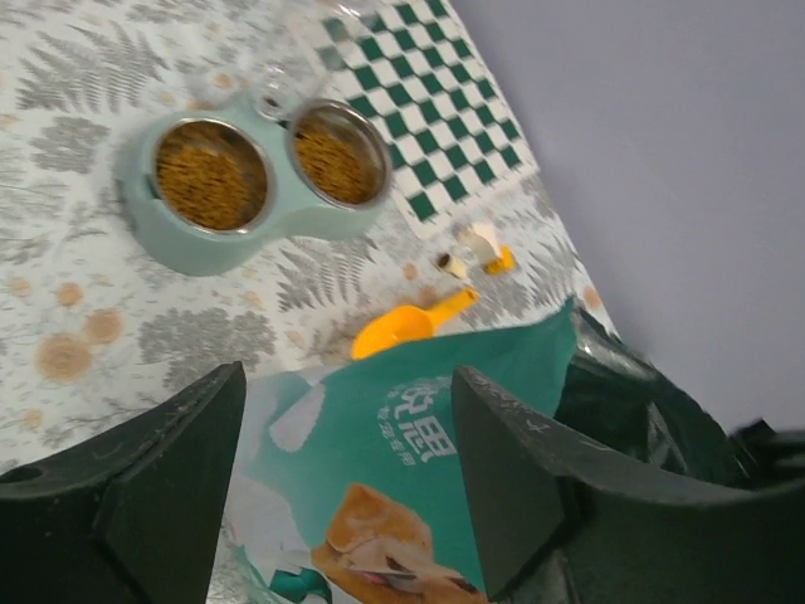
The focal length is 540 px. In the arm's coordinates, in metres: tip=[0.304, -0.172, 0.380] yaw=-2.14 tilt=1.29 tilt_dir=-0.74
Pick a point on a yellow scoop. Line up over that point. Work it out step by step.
Yellow scoop: pixel (408, 324)
Spot straight below the gripper: (126, 467)
Offset right in the image ≈ 0.258 m
Offset up in the image ≈ 0.157 m
Image right, in the arm's axes = (cos(yaw), sin(yaw)) = (cos(-2.14), sin(-2.14)) = (-0.539, -0.842)
Image up, in the arm's axes = (-sin(yaw), cos(yaw)) = (0.842, -0.539)
Move = offset right × image right + offset up × image up = 0.258 × (-0.539, -0.842) + 0.157 × (0.842, -0.539) = (-0.007, -0.302) m
Goal = tip + move = (0.304, -0.172) + (-0.007, -0.302) = (0.297, -0.474) m
Distance to move = √((-0.007)² + (-0.302)²) = 0.302 m
Lined up before moving (within 0.02 m)? 0.302 ≥ 0.02, so no
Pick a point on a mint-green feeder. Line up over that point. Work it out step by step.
Mint-green feeder: pixel (196, 251)
Spot straight below the gripper: (126, 467)
Offset right in the image ≈ 0.028 m
Offset up in the image ≈ 0.188 m
Image right, in the arm's axes = (cos(yaw), sin(yaw)) = (cos(-2.14), sin(-2.14)) = (-0.539, -0.842)
Image up, in the arm's axes = (-sin(yaw), cos(yaw)) = (0.842, -0.539)
Move = offset right × image right + offset up × image up = 0.028 × (-0.539, -0.842) + 0.188 × (0.842, -0.539) = (0.143, -0.125) m
Goal = tip + move = (0.304, -0.172) + (0.143, -0.125) = (0.447, -0.297) m
Distance to move = √(0.143² + (-0.125)²) = 0.190 m
Lined up before moving (within 0.02 m)? 0.190 ≥ 0.02, so no
